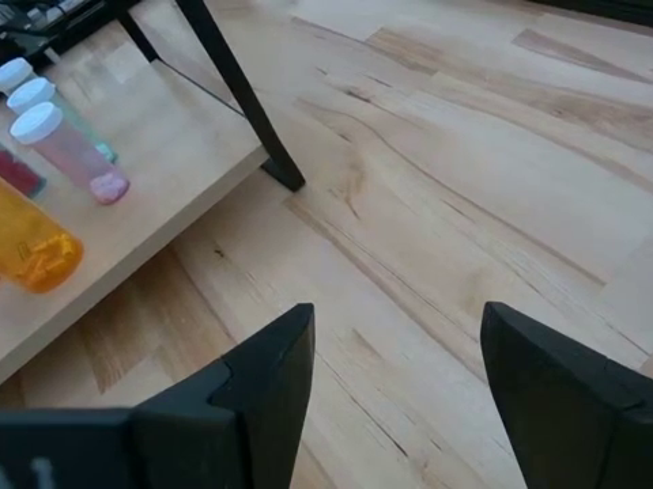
Q: How much do I need to move up or down, in my own frame, to center the gripper on the pale round cap seen at column 7, row 76, in inches? Roughly is fine. Digits only. Use signs: + is down.
A: -2
Q: Is the white bottle cap seen at column 37, row 122 inside 12 inches of the manipulator's finger tips?
A: yes
Q: The pale round cap seen at column 7, row 76, left of the hand or right of it?
A: left
Q: Forward gap along the gripper's pointing direction between gripper tips and the pale round cap seen at column 7, row 76, in inches? Roughly is fine. Digits only.
A: 10
